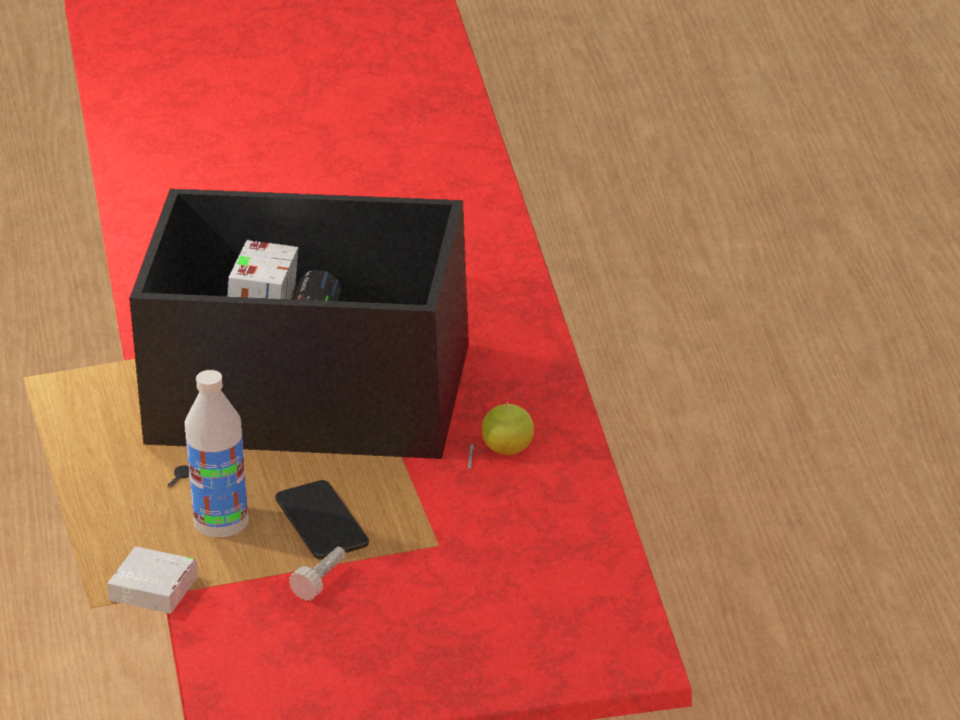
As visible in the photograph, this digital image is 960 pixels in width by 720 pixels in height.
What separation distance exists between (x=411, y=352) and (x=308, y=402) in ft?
0.51

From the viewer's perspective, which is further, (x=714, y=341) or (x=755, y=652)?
(x=714, y=341)

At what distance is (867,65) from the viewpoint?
24.021 ft

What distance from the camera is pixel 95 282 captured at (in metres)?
6.78

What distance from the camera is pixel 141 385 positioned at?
4.88 meters

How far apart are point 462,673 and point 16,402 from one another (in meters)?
2.11

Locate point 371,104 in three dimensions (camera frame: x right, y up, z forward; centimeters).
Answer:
(-15.6, 36.7, 562.7)

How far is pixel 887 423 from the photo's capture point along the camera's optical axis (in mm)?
6350

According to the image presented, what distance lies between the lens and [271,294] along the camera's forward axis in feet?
15.99

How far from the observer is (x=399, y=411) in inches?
191.13

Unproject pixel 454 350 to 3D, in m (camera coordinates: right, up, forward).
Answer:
(-0.032, 0.012, 4.959)

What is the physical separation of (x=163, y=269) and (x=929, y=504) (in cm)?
167.8

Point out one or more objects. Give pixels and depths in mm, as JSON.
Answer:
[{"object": "phone", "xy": [321, 518], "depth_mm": 4776}, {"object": "bottle", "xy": [216, 461], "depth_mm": 4702}]

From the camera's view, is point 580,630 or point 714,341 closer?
point 580,630

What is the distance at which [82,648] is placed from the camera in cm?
592.4

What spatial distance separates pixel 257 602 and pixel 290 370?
33.3 cm

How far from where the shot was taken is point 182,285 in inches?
199.66

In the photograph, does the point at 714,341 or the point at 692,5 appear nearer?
the point at 714,341
